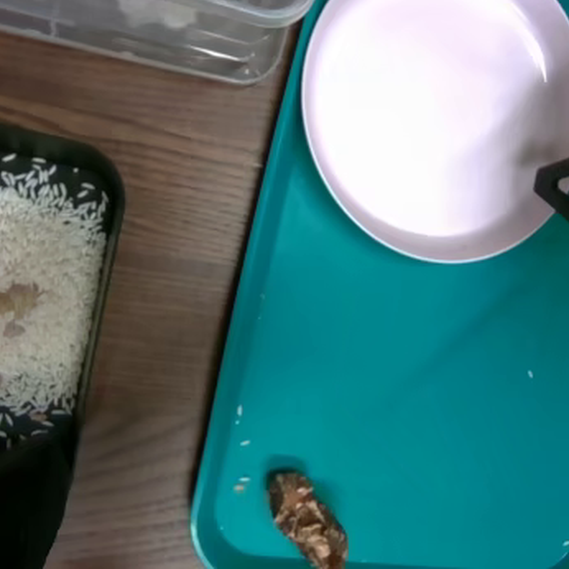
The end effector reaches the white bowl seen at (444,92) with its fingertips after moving 2.9 inches right, 1.1 inches up and 10.7 inches forward.
